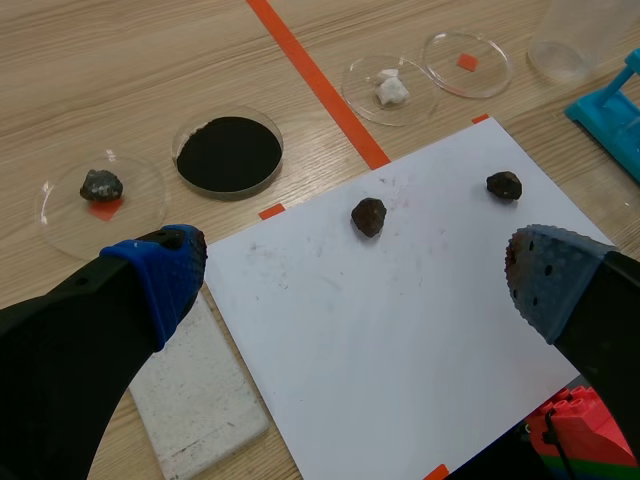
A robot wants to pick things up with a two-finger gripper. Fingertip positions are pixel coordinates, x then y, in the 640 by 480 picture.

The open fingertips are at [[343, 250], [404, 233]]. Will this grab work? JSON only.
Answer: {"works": false, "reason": "slips"}

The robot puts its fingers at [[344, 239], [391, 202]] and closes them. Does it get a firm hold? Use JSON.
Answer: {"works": true}

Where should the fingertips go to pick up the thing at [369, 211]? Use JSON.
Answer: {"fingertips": [[338, 209], [395, 229]]}

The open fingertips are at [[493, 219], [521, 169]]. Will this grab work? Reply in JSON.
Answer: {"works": true}

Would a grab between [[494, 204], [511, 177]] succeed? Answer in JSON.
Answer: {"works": true}

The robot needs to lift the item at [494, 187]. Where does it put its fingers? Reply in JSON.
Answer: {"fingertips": [[471, 166], [532, 214]]}

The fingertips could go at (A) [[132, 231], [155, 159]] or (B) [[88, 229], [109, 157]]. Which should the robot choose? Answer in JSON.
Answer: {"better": "B", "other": "misses"}

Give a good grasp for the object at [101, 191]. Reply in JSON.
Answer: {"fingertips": [[98, 215], [112, 169]]}

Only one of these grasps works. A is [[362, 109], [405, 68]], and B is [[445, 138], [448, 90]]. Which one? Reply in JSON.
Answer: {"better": "A", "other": "misses"}

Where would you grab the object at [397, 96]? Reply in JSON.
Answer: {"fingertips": [[363, 93], [411, 87]]}

